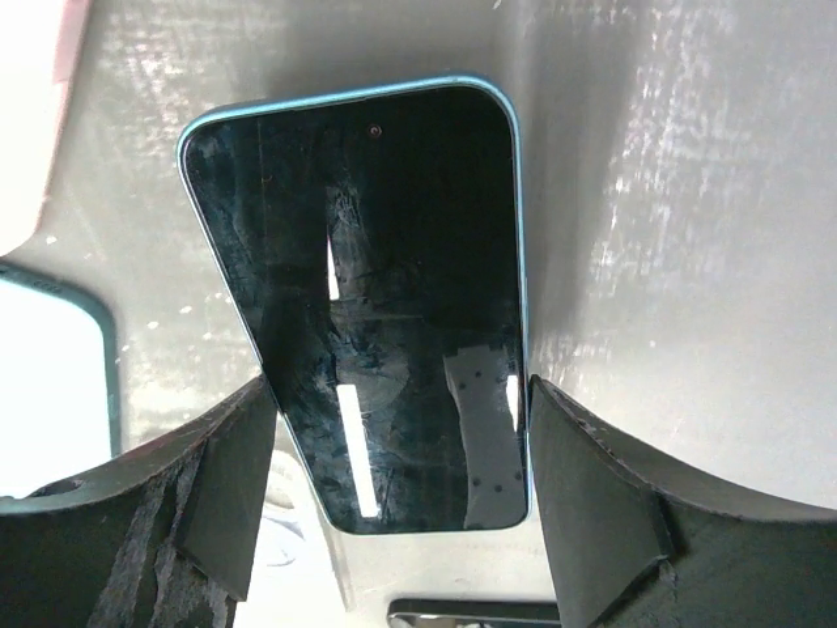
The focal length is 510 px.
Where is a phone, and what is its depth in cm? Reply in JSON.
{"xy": [358, 212], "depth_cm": 11.0}
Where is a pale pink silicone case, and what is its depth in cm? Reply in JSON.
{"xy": [42, 32], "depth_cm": 10.7}
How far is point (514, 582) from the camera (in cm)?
24.6
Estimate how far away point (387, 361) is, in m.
0.133
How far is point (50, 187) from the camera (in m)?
0.140
